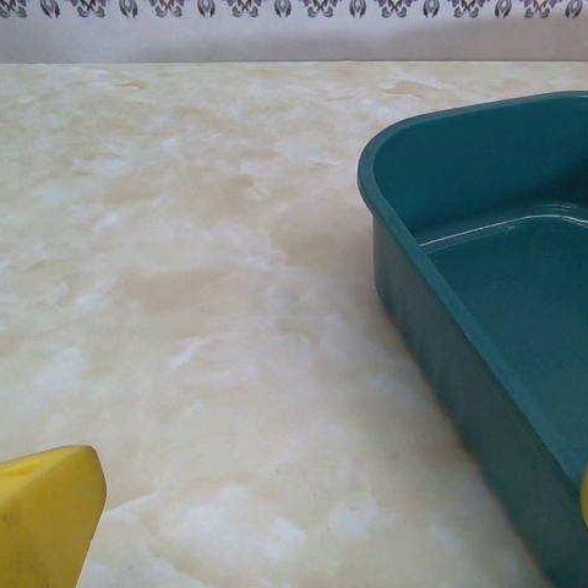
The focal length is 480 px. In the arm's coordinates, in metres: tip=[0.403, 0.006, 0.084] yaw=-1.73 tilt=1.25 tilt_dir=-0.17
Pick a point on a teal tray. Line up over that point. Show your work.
Teal tray: pixel (543, 319)
Where the gripper would land: (332, 579)
Offset right in the image ~ 0.090 m
Offset up in the image ~ 0.102 m
Image right, in the arm's axes = (cos(yaw), sin(yaw)) = (cos(-1.73), sin(-1.73)) = (-0.159, -0.987)
Image up, in the arm's axes = (-sin(yaw), cos(yaw)) = (0.987, -0.159)
Move = offset right * image right + offset up * image up = 0.090 * (-0.159, -0.987) + 0.102 * (0.987, -0.159) = (0.086, -0.105) m
Goal = tip + move = (0.403, 0.006) + (0.086, -0.105) = (0.489, -0.099) m
Length of the move = sqrt(0.086**2 + (-0.105)**2) = 0.136 m
Already lined up (within 0.02 m)? 0.136 >= 0.02, so no
